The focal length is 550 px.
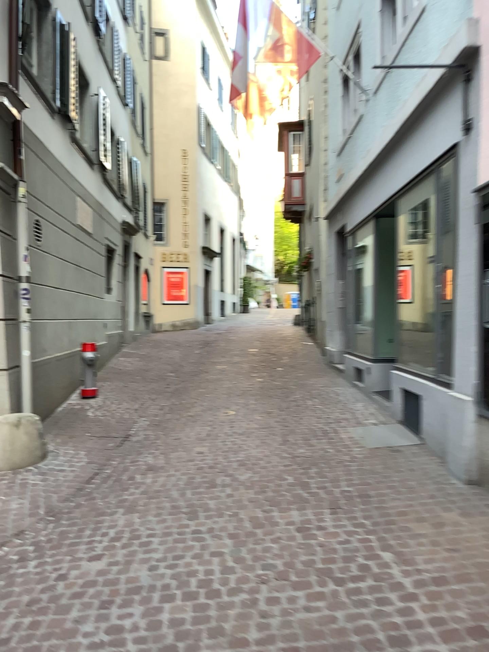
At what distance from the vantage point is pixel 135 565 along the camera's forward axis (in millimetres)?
3049

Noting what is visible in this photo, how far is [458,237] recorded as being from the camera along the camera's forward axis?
160 inches

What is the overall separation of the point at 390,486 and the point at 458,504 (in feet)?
1.62

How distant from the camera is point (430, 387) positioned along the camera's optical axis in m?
4.51

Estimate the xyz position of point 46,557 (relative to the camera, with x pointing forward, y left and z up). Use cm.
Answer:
(326, 118, -142)

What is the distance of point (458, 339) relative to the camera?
4.03 meters

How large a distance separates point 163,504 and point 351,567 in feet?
5.21

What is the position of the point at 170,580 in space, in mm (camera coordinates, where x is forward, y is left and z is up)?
(2850, 379, -1364)

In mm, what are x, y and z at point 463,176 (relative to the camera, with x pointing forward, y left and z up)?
(4027, -1620, 1053)

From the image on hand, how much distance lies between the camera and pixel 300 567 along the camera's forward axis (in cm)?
284

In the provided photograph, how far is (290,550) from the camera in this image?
9.96 feet

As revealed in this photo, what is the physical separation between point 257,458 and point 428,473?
141 cm

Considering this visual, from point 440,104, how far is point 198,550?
3.89 m

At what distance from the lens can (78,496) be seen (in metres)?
4.18

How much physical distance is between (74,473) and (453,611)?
330 cm

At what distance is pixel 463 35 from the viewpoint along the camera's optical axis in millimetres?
3996

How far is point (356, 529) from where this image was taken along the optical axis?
10.5 feet
